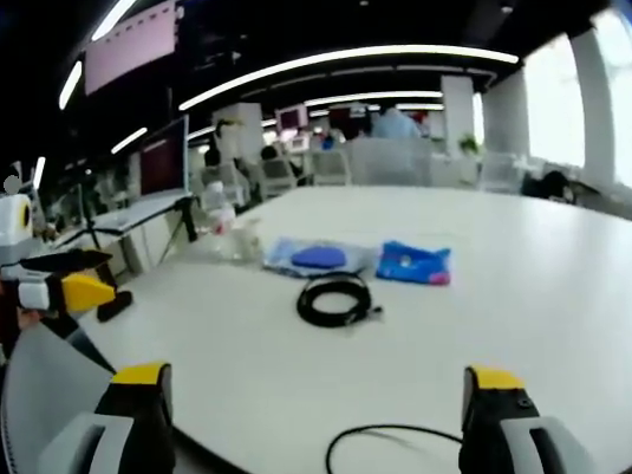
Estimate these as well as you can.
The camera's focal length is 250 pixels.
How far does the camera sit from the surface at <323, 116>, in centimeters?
about 559.8 centimeters
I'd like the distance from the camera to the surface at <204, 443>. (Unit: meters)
about 0.160 meters
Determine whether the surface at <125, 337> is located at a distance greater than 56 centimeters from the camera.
no
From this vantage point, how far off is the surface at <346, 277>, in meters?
about 0.423 meters
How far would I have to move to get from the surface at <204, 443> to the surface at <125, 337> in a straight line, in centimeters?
about 26.7 centimeters
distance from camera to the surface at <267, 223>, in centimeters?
about 78.5 centimeters
